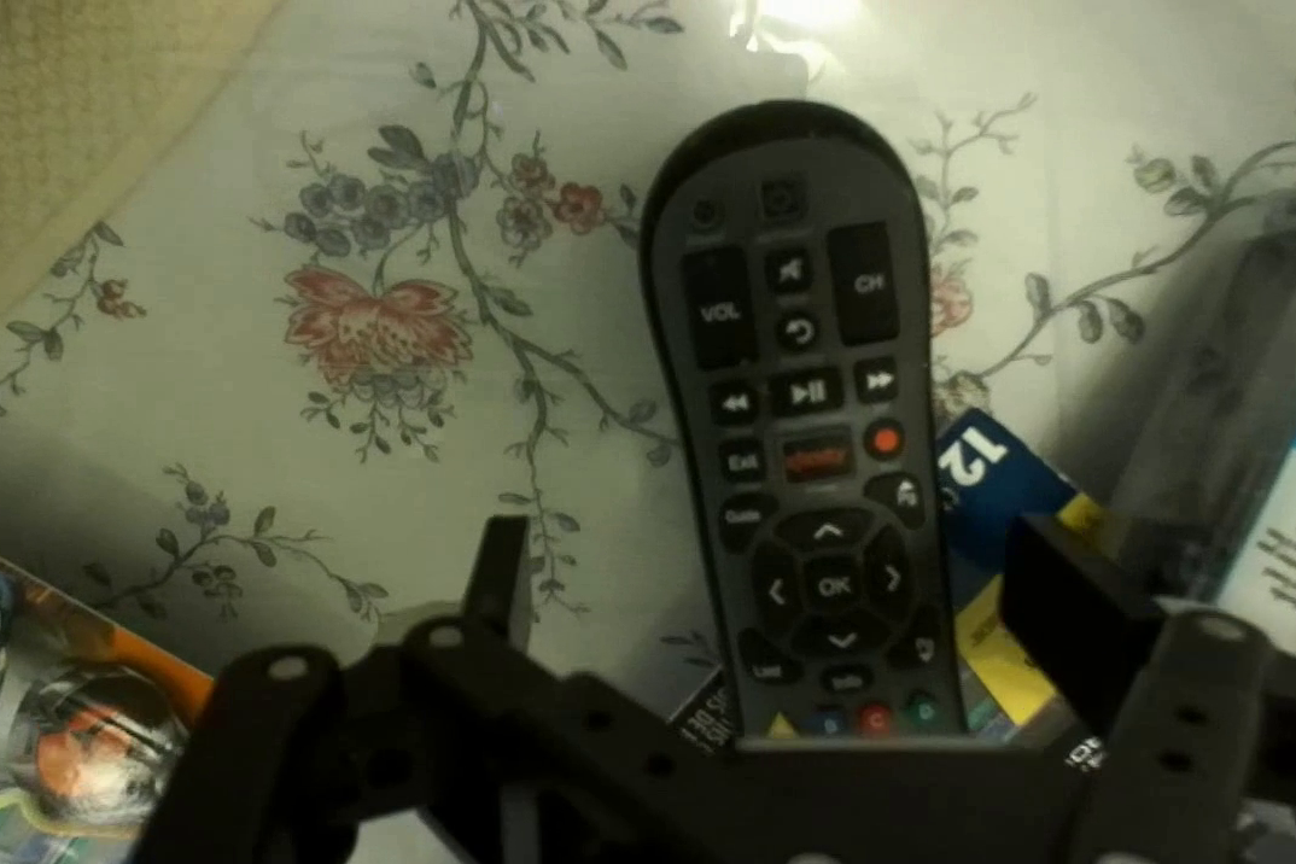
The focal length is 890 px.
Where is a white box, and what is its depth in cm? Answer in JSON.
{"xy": [1294, 540], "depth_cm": 16.1}
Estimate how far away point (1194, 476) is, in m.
0.176
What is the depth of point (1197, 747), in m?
0.086
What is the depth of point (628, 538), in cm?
20.7
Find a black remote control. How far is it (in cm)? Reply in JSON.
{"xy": [829, 358], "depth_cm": 15.5}
